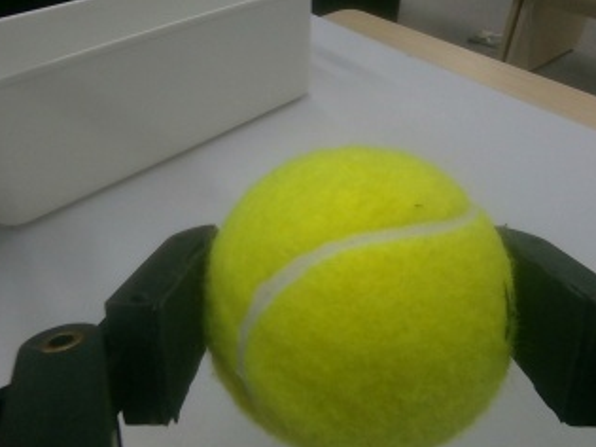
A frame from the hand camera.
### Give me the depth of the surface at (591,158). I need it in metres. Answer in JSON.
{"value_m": 0.297}

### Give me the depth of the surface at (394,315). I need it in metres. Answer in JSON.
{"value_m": 0.069}

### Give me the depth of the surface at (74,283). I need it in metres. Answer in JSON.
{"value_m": 0.246}

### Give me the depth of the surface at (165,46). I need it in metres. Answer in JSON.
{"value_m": 0.266}

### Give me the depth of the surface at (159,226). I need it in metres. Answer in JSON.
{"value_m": 0.274}

